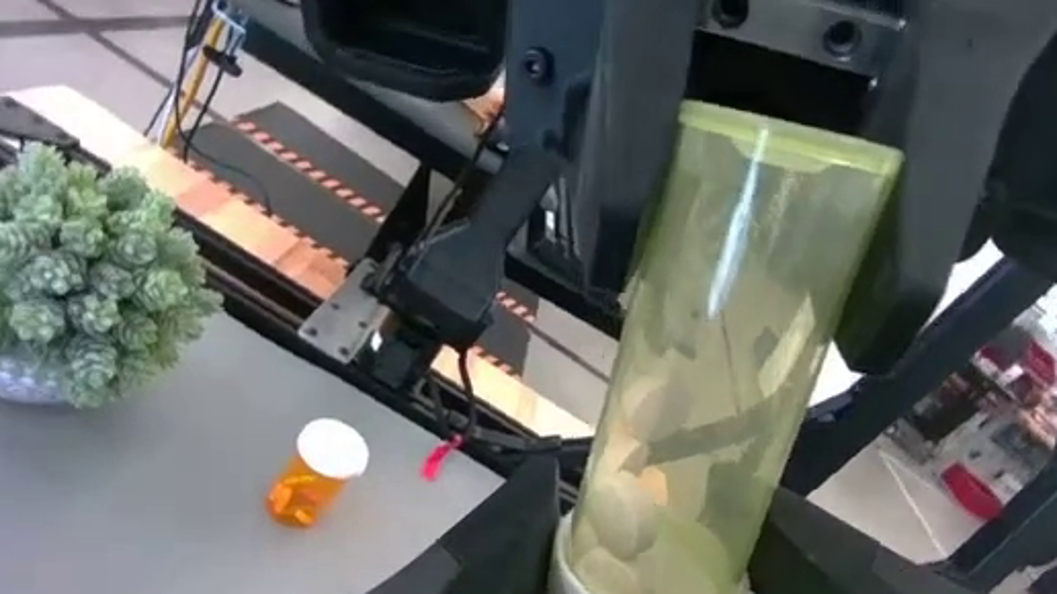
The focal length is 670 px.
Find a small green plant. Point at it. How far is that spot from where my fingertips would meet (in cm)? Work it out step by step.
Where the fingertips would meet: at (638, 488), depth ≈ 11.0 cm
Small green plant: at (60, 267), depth ≈ 32.2 cm
Forward = object depth - fingertip depth = 32.2 - 11.0 = 21.2 cm
Right of the fingertips ≈ -26.4 cm
Down from the fingertips ≈ -7.1 cm
Distance = sqrt(forward^2 + right^2 + down^2) = sqrt(21.2^2 + (-26.4)^2 + (-7.1)^2) = 34.6 cm
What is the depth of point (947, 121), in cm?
7.1
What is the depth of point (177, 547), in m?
0.383
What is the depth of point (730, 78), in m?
0.125
